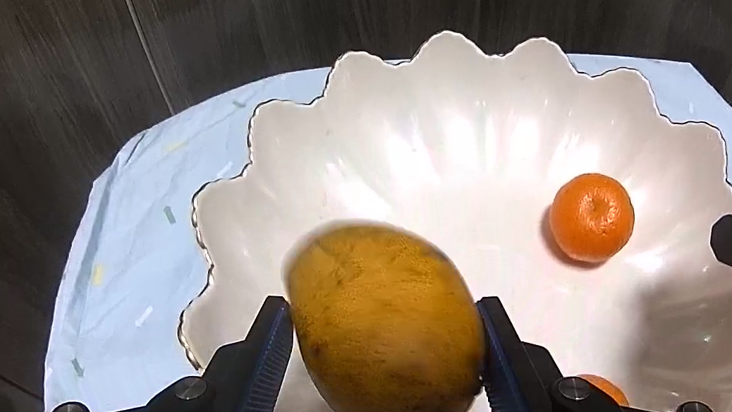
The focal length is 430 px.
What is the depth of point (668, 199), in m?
0.215
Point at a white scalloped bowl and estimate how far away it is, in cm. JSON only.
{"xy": [455, 144], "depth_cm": 26.1}
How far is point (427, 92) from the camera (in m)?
0.256
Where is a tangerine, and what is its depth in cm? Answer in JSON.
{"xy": [592, 210], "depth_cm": 19.8}
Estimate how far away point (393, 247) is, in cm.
10.8
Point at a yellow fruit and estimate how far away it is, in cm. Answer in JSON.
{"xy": [384, 315], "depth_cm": 9.4}
